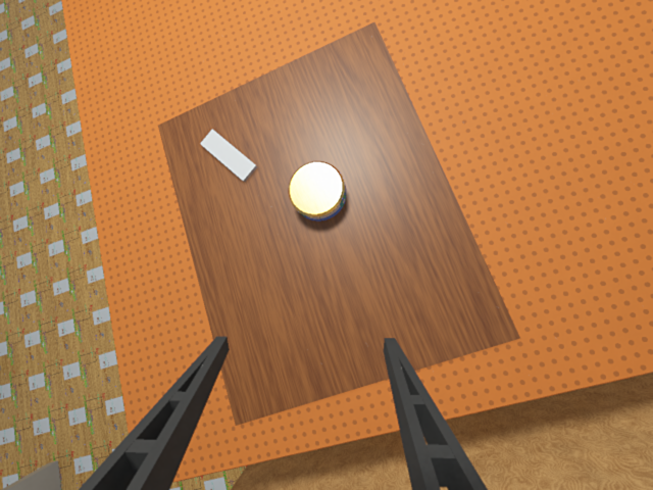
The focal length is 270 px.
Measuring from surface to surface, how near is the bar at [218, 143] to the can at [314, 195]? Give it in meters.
0.08 m.
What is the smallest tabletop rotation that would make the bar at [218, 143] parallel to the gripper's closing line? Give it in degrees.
41°.
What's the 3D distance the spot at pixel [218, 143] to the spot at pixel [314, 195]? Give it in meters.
0.21 m.
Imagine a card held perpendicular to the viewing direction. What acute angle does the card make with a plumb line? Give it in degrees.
78°.
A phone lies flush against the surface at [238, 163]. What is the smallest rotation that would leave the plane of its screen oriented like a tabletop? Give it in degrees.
0°.
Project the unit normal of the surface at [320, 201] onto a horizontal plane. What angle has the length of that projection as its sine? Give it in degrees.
0°.
